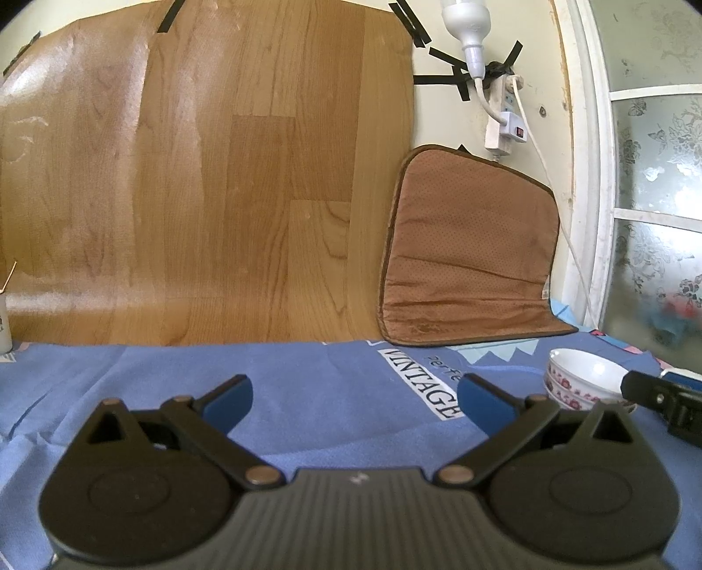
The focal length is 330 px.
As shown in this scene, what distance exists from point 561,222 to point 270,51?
64.5 centimetres

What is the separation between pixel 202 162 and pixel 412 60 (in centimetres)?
36.8

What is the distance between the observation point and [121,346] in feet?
1.109

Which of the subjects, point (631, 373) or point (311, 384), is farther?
point (311, 384)

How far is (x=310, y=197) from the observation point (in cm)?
44.1

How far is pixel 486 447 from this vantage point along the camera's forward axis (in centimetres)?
6.7

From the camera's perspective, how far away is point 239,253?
434 millimetres

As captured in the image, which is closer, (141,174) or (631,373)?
(631,373)

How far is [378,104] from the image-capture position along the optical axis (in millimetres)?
424

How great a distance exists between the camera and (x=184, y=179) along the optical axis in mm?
383

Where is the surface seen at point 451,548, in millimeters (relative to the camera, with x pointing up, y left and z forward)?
(-39, -14, 39)

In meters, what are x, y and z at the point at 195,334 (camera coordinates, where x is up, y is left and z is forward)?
(-0.045, 0.221, 0.402)

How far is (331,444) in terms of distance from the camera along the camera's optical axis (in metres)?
0.212

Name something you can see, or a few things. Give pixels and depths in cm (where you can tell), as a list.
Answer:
- bowls (579, 373)
- white container (5, 325)
- wood-pattern sheet (198, 176): 38.8 cm

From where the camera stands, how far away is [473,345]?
0.420 metres

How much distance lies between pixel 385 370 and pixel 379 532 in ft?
0.996

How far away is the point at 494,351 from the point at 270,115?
0.444m

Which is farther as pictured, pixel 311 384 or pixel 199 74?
pixel 199 74
